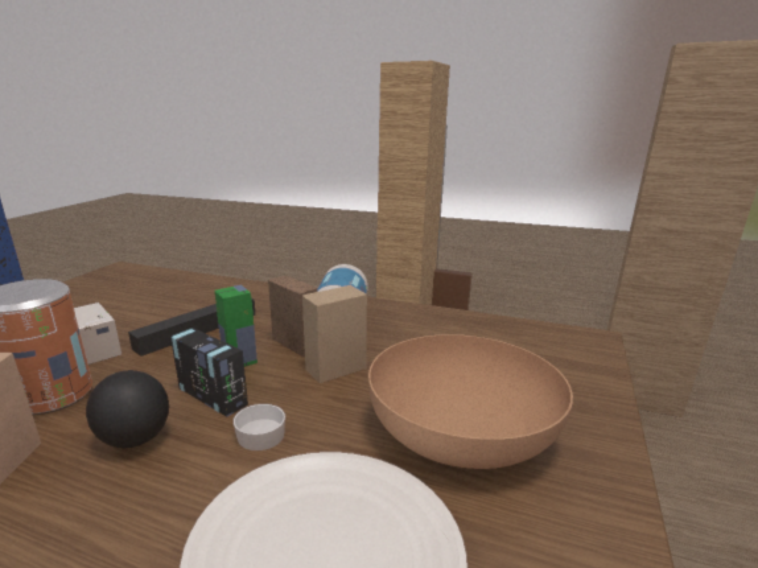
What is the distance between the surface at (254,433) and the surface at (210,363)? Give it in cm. 8.0
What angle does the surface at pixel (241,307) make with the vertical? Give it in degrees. 0
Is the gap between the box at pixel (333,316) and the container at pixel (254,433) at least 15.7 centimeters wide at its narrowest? no
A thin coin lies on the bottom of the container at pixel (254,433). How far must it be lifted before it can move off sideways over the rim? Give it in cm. 1.5
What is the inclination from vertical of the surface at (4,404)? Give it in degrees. 0
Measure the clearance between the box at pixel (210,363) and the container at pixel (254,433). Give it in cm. 2.3
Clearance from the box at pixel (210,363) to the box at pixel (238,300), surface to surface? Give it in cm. 3.1
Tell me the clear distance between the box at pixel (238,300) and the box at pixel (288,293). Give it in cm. 4.1
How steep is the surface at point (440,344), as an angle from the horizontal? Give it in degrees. 85
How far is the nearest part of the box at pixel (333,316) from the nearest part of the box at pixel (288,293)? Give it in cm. 2.8
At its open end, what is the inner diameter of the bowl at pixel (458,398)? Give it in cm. 16.0
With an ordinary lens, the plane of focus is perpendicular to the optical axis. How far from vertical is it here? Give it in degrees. 20
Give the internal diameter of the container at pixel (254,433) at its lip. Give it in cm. 4.1
